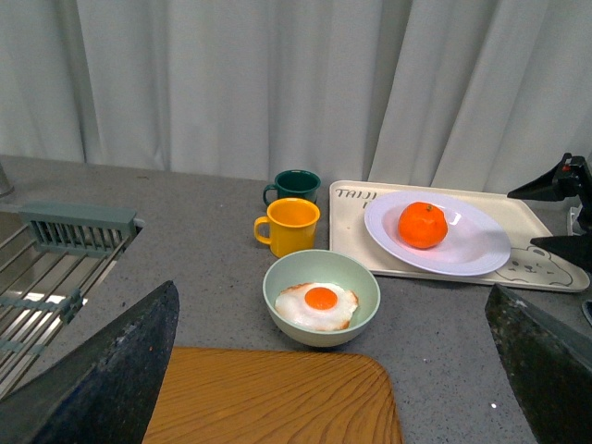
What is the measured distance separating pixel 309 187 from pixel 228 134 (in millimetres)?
206

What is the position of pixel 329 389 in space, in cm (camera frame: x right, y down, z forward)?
(3.4, 16.1, 36.4)

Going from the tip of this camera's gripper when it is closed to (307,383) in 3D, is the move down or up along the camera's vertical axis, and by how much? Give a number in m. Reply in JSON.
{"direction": "down", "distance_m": 0.138}

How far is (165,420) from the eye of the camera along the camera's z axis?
32.9cm

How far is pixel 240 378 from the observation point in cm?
36.9

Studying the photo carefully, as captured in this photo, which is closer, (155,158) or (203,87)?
(203,87)

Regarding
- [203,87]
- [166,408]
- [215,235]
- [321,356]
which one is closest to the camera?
[166,408]

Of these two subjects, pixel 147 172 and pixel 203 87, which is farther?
pixel 147 172

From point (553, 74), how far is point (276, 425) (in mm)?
663

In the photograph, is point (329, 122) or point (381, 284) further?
point (329, 122)

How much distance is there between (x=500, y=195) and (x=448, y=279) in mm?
300

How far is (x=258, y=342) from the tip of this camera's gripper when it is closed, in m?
0.342

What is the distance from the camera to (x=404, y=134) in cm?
67.5

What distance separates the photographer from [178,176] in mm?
765

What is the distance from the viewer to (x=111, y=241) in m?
0.635

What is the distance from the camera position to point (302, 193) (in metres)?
0.584

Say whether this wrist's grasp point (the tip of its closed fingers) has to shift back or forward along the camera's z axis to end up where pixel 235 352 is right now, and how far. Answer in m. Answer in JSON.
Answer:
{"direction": "forward", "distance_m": 0.294}

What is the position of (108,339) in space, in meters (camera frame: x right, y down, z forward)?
(-0.038, 0.023, 0.074)

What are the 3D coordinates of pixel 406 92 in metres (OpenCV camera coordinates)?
(0.190, -0.231, 0.627)

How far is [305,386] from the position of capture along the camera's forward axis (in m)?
0.366

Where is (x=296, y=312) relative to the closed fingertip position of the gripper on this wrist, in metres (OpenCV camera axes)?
(-0.009, 0.080, 0.329)

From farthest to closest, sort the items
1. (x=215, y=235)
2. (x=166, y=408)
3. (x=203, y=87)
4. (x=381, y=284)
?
(x=203, y=87)
(x=215, y=235)
(x=381, y=284)
(x=166, y=408)

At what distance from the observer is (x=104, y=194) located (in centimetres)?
69.1

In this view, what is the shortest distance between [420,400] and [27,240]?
68.4 cm

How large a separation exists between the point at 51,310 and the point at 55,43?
485 millimetres

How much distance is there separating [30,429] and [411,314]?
18.41 inches

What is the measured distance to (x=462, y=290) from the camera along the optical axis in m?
0.520
